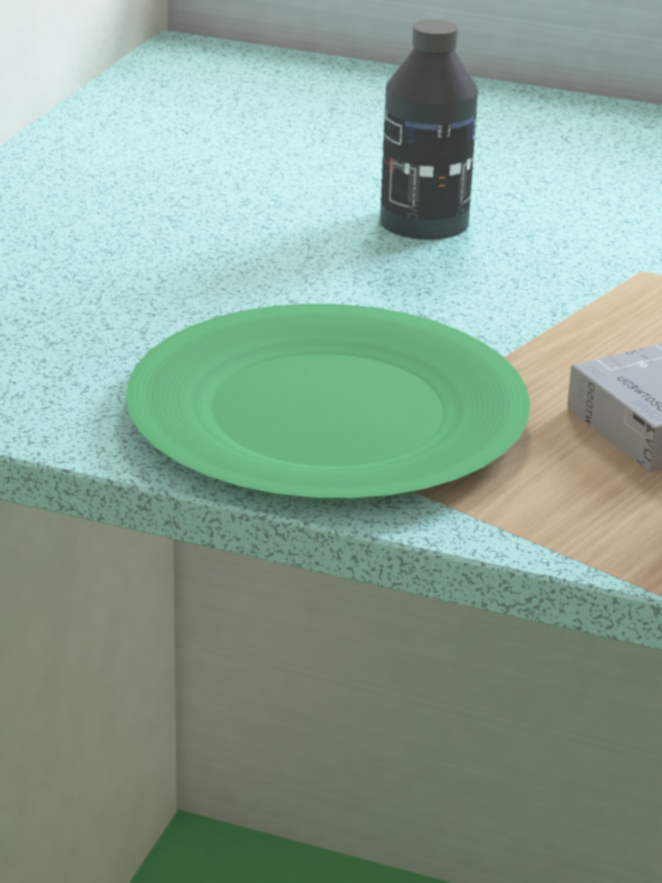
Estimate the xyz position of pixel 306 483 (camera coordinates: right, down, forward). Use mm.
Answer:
(-13, 22, 1084)

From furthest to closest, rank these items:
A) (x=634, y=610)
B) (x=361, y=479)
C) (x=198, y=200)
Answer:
1. (x=198, y=200)
2. (x=361, y=479)
3. (x=634, y=610)

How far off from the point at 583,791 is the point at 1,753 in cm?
60.2

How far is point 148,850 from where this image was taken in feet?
7.05

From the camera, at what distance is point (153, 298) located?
130.1 cm

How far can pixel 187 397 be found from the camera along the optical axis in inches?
46.03

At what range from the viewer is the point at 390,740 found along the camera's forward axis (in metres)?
2.06

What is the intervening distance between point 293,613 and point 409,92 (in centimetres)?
79.8

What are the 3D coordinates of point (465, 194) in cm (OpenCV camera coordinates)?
(9.2, -16.9, 139.0)

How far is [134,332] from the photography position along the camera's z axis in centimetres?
125.9

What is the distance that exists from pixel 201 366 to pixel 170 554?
2.798 ft

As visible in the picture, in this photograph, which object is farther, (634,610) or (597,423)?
(597,423)

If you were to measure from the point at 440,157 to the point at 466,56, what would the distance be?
35.5cm

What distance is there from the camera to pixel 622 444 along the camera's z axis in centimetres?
114.5

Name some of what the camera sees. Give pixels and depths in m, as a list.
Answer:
- bottle [428, 138]: 1.355 m

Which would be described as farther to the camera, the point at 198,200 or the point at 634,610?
the point at 198,200

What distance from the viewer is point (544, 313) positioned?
4.261 ft

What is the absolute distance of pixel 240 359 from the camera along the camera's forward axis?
121.7 cm
